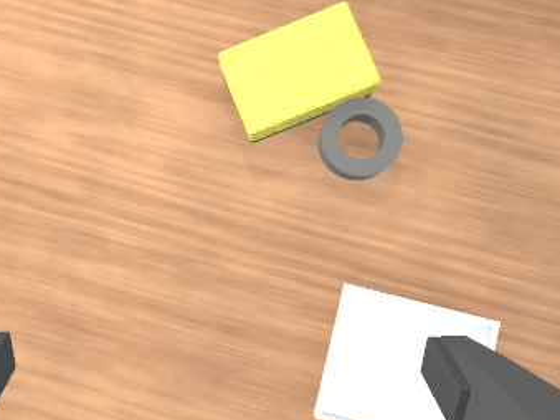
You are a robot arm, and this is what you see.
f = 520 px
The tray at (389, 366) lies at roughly 37.9 cm from the camera.
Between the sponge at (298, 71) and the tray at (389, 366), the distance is 21.6 cm.
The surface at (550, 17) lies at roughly 41.5 cm from the camera.
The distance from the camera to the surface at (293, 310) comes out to 38.3 cm.
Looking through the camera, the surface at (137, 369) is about 37.3 cm away.
